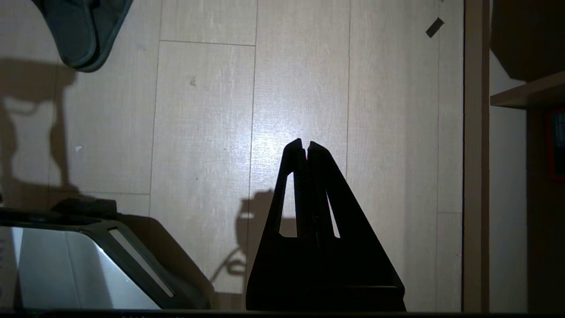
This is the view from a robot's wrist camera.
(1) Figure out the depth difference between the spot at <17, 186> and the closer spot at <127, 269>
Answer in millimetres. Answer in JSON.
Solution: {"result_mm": 222}
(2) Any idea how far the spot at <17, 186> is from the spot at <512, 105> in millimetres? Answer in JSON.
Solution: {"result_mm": 963}
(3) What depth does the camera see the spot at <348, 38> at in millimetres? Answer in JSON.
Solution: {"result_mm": 605}
